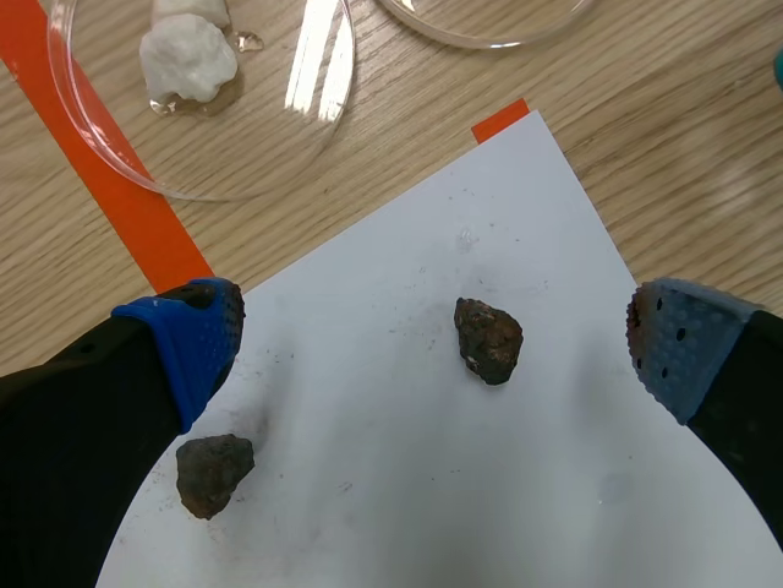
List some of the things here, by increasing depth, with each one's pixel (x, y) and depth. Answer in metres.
1. dark brown rock: [491, 341], 0.137 m
2. white chunk: [187, 56], 0.137 m
3. dark brown rock: [209, 469], 0.150 m
4. clear petri dish: [286, 102], 0.152 m
5. orange tape strip: [500, 120], 0.153 m
6. orange tape strip: [143, 219], 0.156 m
7. white paper sheet: [382, 462], 0.164 m

